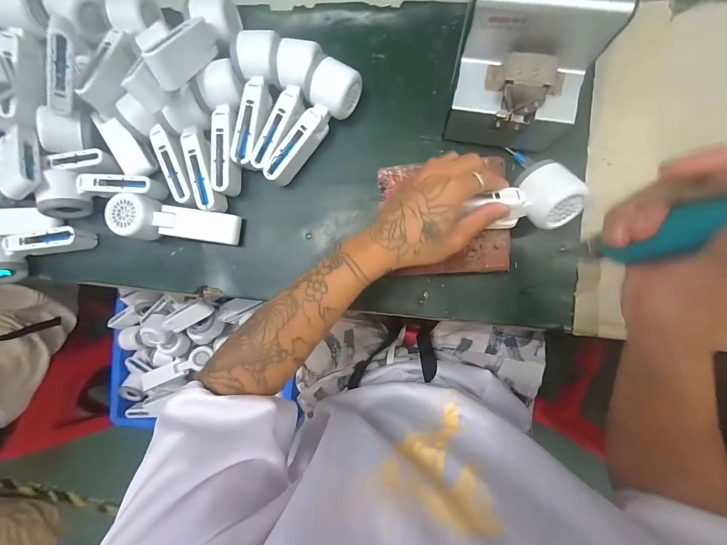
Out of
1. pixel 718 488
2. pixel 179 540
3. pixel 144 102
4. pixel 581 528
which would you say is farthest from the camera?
pixel 144 102

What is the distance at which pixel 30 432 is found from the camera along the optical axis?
800mm

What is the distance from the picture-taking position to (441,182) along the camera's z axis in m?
0.285

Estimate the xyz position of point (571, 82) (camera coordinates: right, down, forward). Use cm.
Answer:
(20.7, -18.9, 31.6)

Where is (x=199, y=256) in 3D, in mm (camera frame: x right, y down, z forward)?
(-229, -23, 443)

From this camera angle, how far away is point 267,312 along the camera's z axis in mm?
314

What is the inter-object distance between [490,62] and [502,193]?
133 millimetres

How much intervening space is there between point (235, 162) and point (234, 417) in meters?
0.305

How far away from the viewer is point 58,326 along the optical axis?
0.808m

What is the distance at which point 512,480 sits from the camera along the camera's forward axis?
286 mm

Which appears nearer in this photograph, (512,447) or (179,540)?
(179,540)

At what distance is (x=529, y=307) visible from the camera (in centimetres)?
39.0

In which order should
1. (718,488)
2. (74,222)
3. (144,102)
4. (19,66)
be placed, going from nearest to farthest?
(718,488), (144,102), (19,66), (74,222)

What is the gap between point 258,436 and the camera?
0.268m

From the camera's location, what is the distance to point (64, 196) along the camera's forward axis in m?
0.431

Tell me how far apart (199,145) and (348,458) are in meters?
0.403

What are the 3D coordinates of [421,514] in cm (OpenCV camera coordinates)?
(4.3, 17.9, 23.5)

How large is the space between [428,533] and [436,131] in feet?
1.354

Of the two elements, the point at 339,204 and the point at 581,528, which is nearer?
the point at 581,528

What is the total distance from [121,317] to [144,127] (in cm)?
56.1

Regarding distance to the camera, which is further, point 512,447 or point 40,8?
point 40,8

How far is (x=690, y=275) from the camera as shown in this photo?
0.580 feet

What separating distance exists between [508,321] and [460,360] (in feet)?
0.640
